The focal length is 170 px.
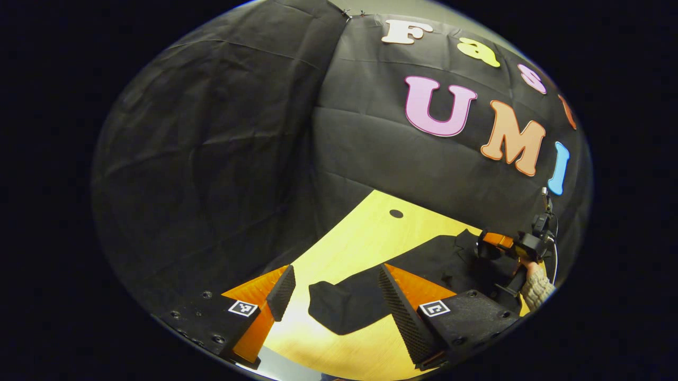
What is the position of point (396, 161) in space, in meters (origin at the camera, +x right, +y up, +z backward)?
(0.248, 0.156, -0.689)

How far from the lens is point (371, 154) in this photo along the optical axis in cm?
72.6

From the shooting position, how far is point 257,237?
63.7 centimetres

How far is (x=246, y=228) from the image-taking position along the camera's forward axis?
0.56m

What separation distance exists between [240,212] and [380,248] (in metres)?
0.48

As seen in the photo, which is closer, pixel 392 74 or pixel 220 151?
pixel 220 151

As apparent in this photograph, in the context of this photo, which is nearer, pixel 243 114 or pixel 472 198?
pixel 243 114

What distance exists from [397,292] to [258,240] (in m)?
0.70

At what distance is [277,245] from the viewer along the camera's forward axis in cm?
78.3

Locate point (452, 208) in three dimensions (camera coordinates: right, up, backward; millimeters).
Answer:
(502, -82, -626)

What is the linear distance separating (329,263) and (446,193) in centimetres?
59.6

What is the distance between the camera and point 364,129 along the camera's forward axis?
70.3 cm

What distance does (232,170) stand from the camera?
45.5cm

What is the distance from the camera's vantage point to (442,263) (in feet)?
1.10

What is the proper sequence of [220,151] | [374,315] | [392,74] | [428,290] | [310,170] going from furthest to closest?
[310,170] → [392,74] → [220,151] → [374,315] → [428,290]

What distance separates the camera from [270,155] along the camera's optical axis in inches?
22.98

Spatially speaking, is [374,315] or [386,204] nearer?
[374,315]

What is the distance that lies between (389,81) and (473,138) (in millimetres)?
464

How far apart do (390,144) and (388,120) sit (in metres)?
0.12

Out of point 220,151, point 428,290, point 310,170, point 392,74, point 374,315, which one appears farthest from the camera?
point 310,170

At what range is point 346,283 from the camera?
0.28m

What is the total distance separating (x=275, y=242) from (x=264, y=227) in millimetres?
146

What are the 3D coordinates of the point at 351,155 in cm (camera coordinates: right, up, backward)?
(5.8, 19.8, -76.4)
